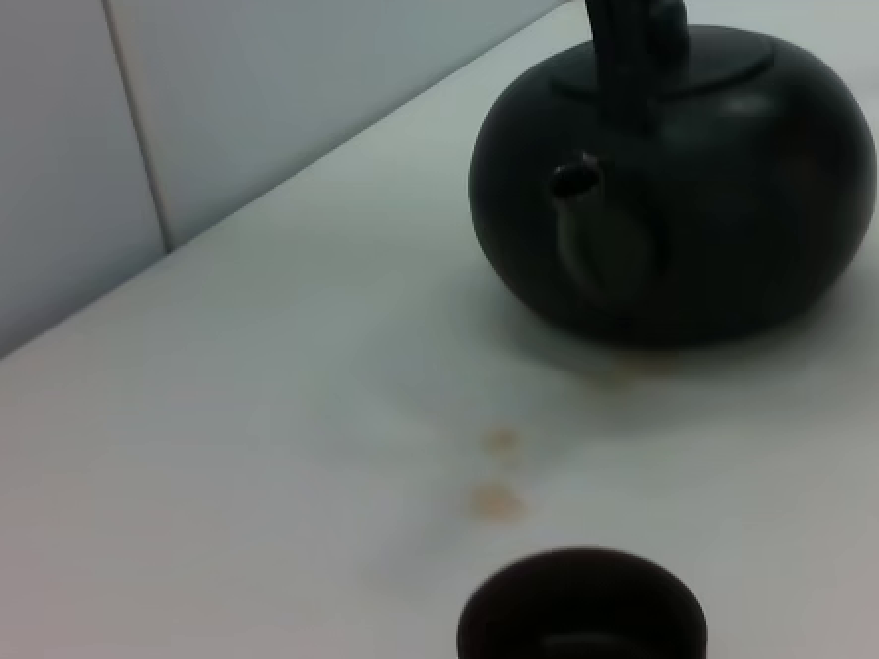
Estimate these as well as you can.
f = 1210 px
Input: What's the minimum gripper opening that fits around the spout?
1: 1.0 in
2: 1.8 in
3: 3.5 in
4: 6.6 in
Output: 1
Input: If I'm looking through this camera, how far away is the teapot?
1: 13.5 in
2: 28.2 in
3: 6.5 in
4: 3.1 in
Output: 1
